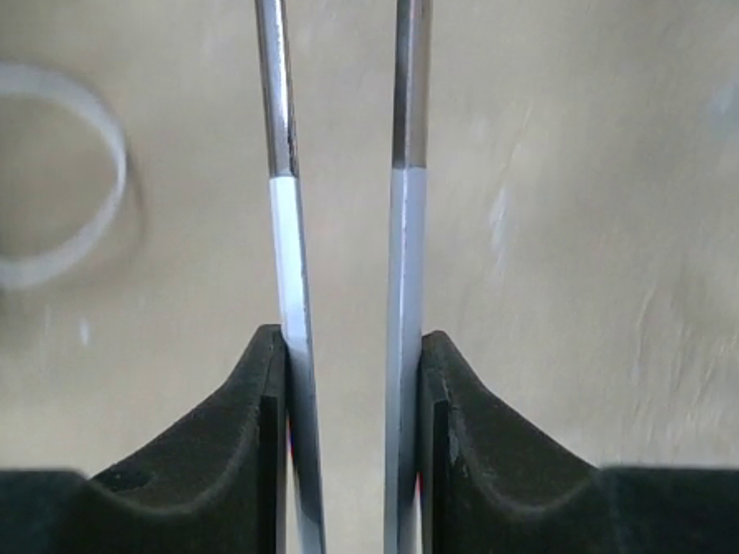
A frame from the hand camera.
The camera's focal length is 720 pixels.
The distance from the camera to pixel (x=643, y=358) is nine inches.
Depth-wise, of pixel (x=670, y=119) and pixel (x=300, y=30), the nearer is pixel (x=670, y=119).
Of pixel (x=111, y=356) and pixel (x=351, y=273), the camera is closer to pixel (x=351, y=273).
